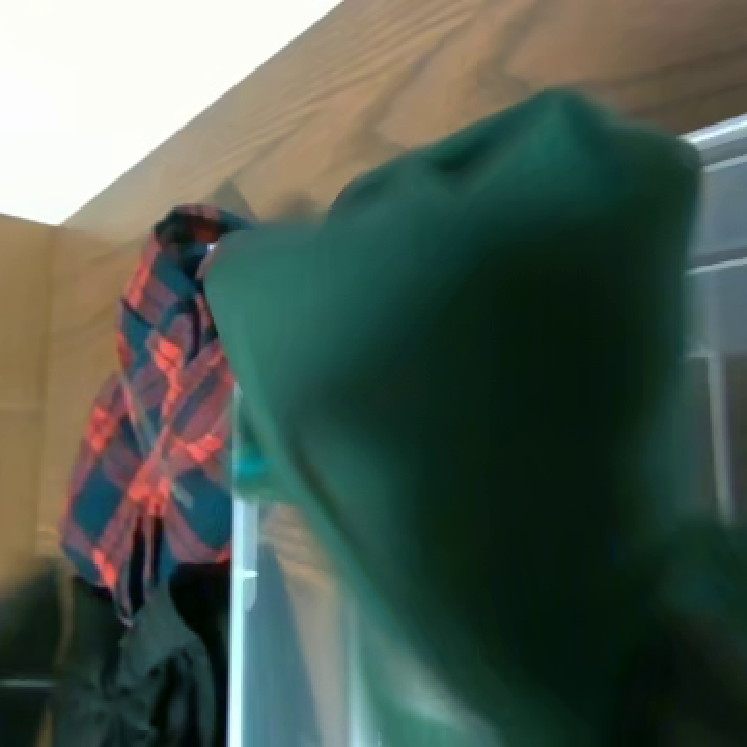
Along the approach vector, what's the offset from the TCP to the plaid shirt at (x=148, y=517) (meters)?

0.274 m.

Quick one: in the hand's frame, is the black garment at (x=140, y=698) up or down from the tool line, and how far (meters)?

0.273 m down.

do i go right to grab the plaid shirt at (x=148, y=517)? (yes/no)

No.

Is the gripper going to be short of the black garment at (x=140, y=698) even after moving 0.09 m in the direction it points? (yes/no)

Yes.

Lateral shift needed to align the end effector with the black garment at (x=140, y=698) (meters)?

0.120 m left.

